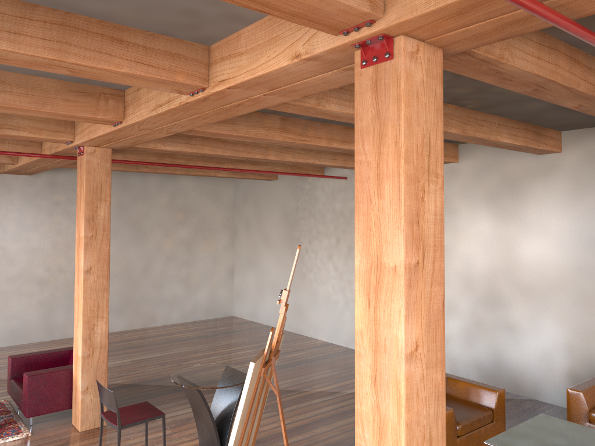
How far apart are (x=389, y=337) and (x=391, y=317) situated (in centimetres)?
9

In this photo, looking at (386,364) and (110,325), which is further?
(110,325)

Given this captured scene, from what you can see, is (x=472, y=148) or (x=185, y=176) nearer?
(x=472, y=148)

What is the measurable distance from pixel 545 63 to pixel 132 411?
13.0ft

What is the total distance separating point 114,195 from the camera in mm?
10487

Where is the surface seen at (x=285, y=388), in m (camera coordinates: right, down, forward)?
(-0.16, 2.56, 6.95)

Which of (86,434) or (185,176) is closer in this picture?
(86,434)

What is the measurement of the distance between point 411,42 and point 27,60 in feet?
6.51

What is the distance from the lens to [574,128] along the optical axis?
20.3 feet

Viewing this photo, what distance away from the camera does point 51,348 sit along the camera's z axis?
9084mm

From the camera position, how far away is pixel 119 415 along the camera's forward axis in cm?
390

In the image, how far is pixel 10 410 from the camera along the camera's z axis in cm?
606

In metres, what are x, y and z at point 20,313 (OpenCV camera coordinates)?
(-5.03, 2.07, 9.35)

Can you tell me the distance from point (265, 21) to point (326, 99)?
1.19 metres

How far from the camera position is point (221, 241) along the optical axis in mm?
12032

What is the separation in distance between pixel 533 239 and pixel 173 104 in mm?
5061

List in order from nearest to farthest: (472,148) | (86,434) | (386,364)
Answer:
(386,364) < (86,434) < (472,148)

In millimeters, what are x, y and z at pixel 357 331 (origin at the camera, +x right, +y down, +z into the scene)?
(276, 607, 2363)

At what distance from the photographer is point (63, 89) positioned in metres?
4.11

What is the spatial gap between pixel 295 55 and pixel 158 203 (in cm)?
903

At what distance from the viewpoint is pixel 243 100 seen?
11.3ft

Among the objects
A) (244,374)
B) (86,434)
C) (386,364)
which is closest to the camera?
(386,364)

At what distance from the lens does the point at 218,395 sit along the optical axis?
4697 millimetres
